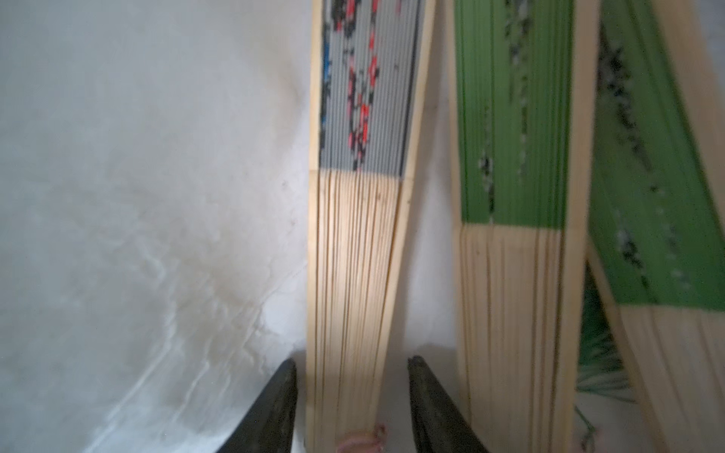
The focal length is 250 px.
The surface at column 400, row 409 is how far from the camera (inches)? Reply in plain English.

The depth of the surface at column 400, row 409 is 3.9 inches.

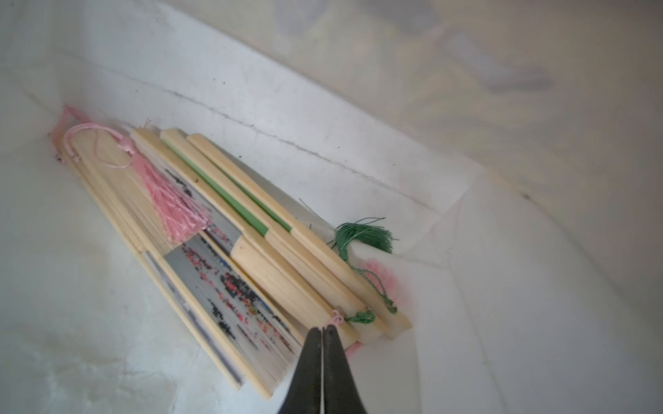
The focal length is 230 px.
The surface at column 256, row 312 is how far from the camera (inches)? Reply in plain English.

The depth of the surface at column 256, row 312 is 6.5 inches.

